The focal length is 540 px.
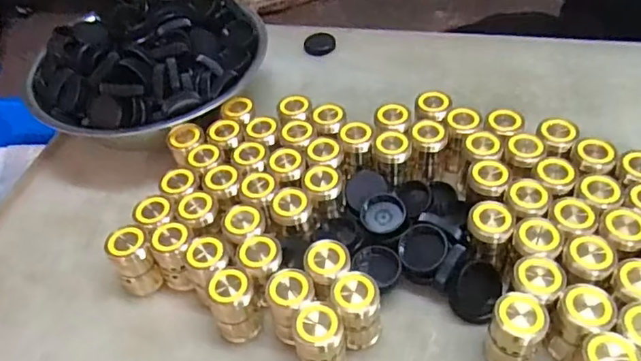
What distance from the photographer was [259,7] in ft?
7.23

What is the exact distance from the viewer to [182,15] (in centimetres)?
65.4

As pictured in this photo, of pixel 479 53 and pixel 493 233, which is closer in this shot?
pixel 493 233

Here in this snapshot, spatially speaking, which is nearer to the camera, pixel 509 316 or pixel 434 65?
pixel 509 316

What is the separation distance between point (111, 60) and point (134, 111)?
6.0 centimetres

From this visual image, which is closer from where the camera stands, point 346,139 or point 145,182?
point 346,139

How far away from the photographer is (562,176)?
0.49 metres

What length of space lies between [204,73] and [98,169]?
171 millimetres

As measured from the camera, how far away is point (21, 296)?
0.52 metres

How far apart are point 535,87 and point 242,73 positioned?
351mm

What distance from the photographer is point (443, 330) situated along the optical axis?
464 millimetres

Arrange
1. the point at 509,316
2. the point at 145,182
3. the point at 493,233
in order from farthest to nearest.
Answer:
the point at 145,182
the point at 493,233
the point at 509,316

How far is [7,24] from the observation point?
7.879 ft

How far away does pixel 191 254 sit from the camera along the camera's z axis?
1.520 ft

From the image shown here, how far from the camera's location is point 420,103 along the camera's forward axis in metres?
0.57

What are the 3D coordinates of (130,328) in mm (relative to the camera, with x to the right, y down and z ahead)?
(-170, 132, 480)

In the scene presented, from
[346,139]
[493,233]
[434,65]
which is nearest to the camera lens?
[493,233]

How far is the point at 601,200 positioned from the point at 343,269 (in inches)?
9.22

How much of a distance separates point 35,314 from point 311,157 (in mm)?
304

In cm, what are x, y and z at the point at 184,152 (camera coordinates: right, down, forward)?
(-14.4, -2.9, 56.8)

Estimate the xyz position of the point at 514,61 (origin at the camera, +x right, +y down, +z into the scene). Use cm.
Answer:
(24.6, -15.1, 68.2)

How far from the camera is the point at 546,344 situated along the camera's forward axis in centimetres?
44.1

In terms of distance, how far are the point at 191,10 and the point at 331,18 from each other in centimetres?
164.2
